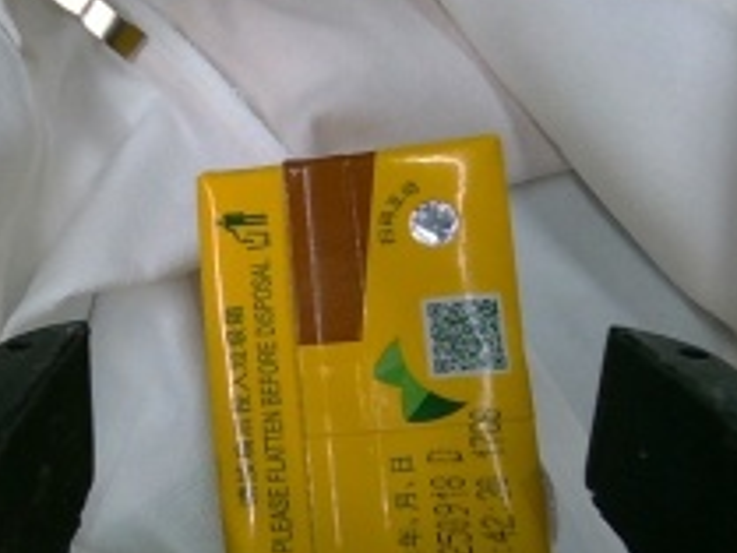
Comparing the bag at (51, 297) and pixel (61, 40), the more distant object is pixel (61, 40).
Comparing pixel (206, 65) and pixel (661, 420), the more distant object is pixel (206, 65).
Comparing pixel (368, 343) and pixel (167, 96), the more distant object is pixel (167, 96).
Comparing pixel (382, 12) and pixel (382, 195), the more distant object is pixel (382, 12).
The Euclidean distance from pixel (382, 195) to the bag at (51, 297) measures 9.2 centimetres.
